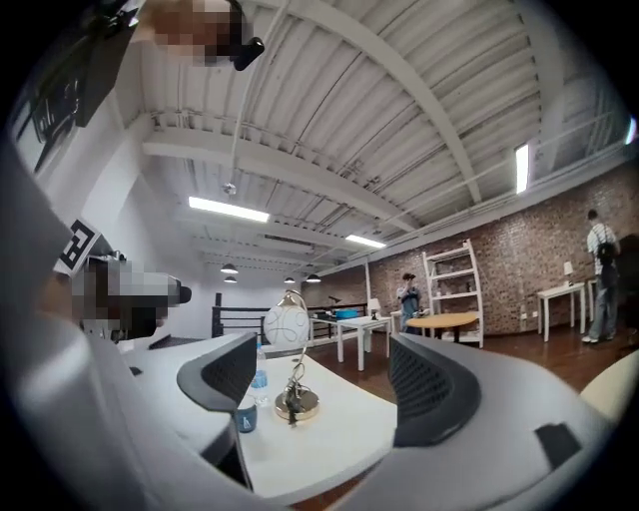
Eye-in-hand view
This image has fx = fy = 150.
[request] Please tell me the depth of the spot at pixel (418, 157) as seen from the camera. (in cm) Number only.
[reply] 181
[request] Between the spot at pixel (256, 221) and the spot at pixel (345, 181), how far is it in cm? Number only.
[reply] 228
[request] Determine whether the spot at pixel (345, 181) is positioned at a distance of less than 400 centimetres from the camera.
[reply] yes
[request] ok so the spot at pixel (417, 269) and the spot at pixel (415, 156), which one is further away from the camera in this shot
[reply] spot at pixel (417, 269)
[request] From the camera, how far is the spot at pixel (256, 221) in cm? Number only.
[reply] 341
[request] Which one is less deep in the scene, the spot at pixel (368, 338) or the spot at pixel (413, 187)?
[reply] spot at pixel (413, 187)
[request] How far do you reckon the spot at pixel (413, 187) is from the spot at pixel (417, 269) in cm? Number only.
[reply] 237
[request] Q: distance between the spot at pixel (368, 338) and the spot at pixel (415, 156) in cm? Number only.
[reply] 355
